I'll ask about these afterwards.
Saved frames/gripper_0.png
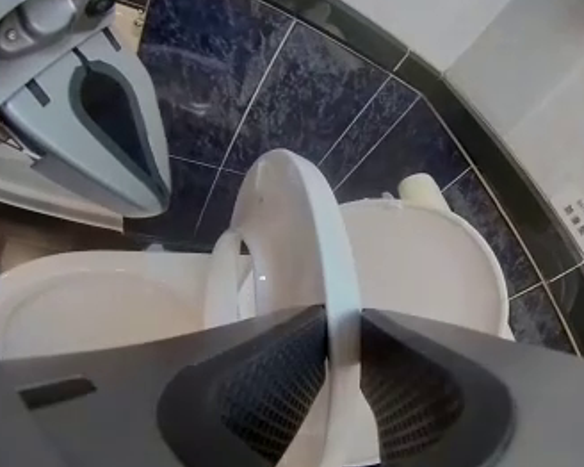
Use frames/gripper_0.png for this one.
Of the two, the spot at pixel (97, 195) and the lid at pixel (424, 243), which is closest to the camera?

spot at pixel (97, 195)

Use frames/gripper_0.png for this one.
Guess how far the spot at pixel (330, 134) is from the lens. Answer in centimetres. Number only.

60.2

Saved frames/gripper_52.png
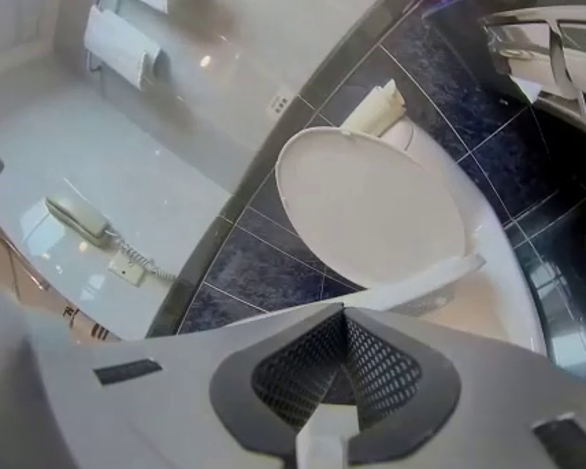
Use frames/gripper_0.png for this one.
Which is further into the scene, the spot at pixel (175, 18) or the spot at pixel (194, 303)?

spot at pixel (194, 303)

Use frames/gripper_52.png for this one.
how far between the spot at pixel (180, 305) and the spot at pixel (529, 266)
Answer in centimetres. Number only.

109.7

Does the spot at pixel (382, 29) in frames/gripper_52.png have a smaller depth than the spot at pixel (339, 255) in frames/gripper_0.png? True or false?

false

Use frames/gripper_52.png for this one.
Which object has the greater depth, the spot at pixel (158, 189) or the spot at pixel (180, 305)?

spot at pixel (158, 189)

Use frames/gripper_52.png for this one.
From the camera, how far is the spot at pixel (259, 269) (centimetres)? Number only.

72.7

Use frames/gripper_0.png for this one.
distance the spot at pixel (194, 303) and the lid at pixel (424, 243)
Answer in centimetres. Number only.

42.7

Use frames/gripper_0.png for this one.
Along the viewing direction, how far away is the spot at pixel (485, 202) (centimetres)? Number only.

38.1

